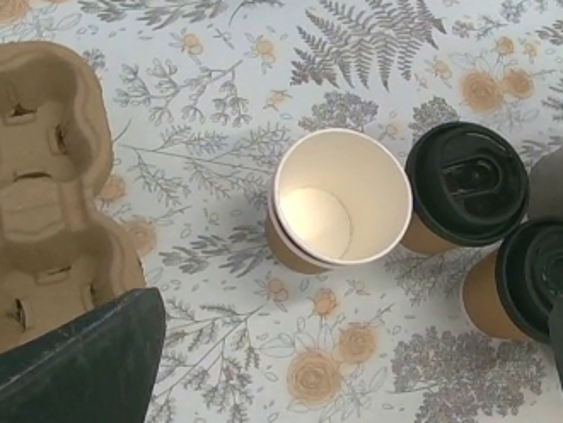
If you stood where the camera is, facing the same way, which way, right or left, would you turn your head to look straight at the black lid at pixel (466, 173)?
Right
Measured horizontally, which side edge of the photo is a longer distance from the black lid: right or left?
Left
